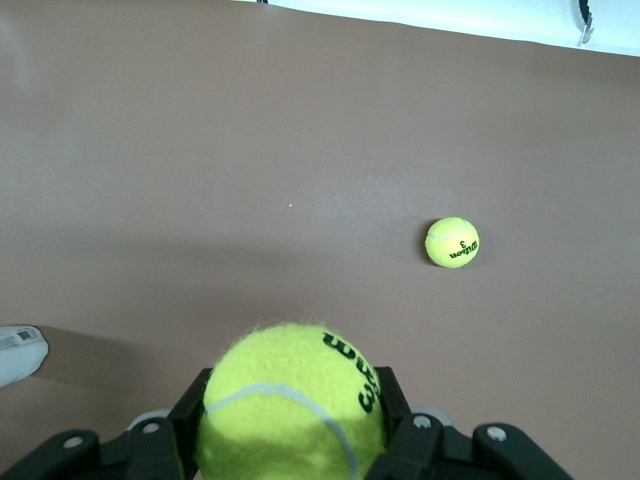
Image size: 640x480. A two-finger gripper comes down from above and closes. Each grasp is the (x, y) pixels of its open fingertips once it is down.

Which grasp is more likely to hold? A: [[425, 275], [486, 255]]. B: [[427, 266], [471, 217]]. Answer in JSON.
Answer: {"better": "B", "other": "slips"}

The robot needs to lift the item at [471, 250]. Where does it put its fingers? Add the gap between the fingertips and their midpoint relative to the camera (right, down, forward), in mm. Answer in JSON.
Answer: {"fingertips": [[447, 274], [451, 210]], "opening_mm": 87, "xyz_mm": [172, 2, 525]}

